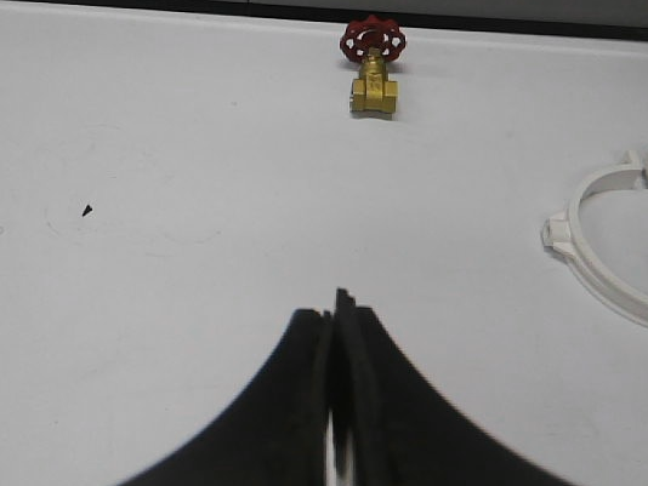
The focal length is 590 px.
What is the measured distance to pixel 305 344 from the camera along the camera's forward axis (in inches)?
4.21

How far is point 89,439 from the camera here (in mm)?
304

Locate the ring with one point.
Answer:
(602, 274)

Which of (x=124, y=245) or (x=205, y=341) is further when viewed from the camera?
(x=124, y=245)

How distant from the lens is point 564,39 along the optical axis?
0.534 m

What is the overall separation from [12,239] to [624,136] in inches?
17.41

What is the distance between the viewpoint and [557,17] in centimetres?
53.1

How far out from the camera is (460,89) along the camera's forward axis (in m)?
0.484

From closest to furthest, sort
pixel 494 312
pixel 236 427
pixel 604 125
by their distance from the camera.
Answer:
1. pixel 236 427
2. pixel 494 312
3. pixel 604 125

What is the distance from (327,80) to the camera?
0.480 meters

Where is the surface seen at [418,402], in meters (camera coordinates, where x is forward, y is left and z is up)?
(0.085, -0.013, -0.022)

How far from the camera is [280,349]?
0.346 feet

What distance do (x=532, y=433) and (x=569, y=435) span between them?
0.78 inches

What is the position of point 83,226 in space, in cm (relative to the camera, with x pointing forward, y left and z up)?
(37.9, 15.2, 1.1)

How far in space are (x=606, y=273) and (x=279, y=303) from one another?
0.197m

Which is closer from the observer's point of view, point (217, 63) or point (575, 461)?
point (575, 461)

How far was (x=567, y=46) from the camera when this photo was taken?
20.79 inches

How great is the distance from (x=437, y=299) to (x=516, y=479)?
0.301m
